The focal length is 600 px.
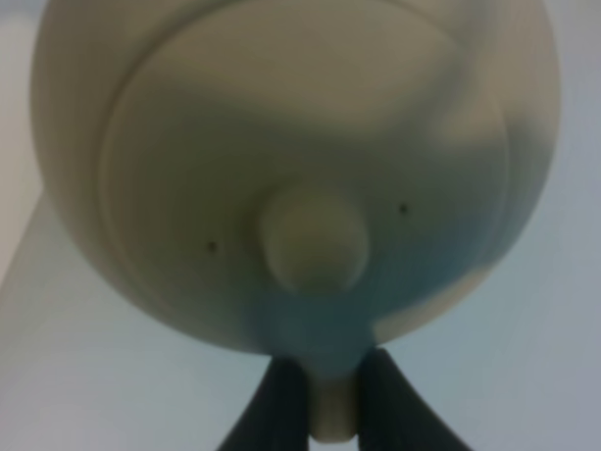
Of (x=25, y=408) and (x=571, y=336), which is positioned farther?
(x=25, y=408)

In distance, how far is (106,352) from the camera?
361mm

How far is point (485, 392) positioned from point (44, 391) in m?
0.281

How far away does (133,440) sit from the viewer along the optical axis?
372 millimetres

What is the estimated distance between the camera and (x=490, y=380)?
30.0 centimetres

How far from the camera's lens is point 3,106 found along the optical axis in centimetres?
26.8

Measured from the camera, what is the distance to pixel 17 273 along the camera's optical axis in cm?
37.1

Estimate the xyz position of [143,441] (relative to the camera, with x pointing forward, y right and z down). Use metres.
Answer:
(0.369, -0.096, 0.132)

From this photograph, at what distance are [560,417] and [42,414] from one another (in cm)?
32.3

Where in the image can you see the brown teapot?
(281, 138)

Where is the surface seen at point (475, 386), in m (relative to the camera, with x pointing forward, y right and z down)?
(0.305, 0.089, 0.082)

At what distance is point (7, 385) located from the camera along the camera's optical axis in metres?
0.415

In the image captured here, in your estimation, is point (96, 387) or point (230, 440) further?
point (96, 387)

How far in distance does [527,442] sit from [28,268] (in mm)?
299

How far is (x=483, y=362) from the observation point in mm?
296

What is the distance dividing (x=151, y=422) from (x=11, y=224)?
141mm

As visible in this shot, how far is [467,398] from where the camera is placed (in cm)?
31.0
